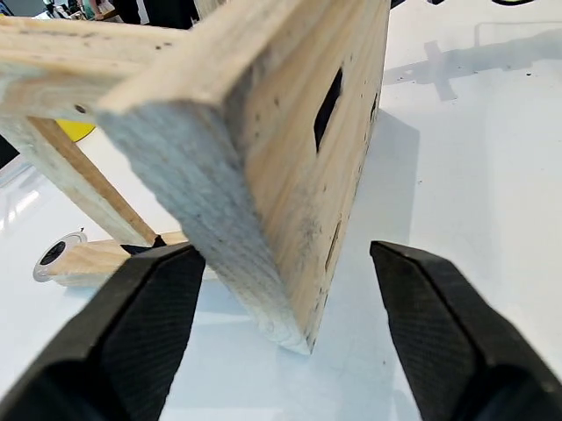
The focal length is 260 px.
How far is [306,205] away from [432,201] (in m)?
0.14

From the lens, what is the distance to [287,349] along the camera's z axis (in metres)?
0.15

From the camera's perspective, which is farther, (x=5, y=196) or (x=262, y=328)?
(x=5, y=196)

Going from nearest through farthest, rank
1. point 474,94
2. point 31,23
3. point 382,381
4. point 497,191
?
point 31,23
point 382,381
point 497,191
point 474,94

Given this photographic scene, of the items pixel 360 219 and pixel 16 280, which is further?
pixel 16 280

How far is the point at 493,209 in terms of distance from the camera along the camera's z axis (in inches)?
6.79

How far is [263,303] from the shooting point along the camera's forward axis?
10.4 centimetres

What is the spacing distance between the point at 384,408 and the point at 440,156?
0.610 feet

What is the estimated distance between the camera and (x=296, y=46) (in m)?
0.07

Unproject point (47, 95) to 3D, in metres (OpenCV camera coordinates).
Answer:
(-0.074, -0.041, 0.081)

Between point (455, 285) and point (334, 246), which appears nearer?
point (455, 285)

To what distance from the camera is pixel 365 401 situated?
0.416ft

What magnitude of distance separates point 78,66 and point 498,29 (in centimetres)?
44.0

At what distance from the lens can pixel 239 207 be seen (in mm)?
65

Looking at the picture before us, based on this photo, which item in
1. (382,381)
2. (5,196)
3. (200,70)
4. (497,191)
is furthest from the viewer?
(5,196)

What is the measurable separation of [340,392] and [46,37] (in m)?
0.18

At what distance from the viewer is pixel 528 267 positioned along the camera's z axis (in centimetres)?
14.5

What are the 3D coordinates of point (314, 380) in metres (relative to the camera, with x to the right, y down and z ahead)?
(0.015, 0.079, 0.138)

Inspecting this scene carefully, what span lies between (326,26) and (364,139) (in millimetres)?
147

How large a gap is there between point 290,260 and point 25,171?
645mm

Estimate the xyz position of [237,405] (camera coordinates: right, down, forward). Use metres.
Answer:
(-0.026, 0.094, 0.140)

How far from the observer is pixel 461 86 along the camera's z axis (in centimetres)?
26.5

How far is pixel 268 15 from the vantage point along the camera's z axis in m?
0.06
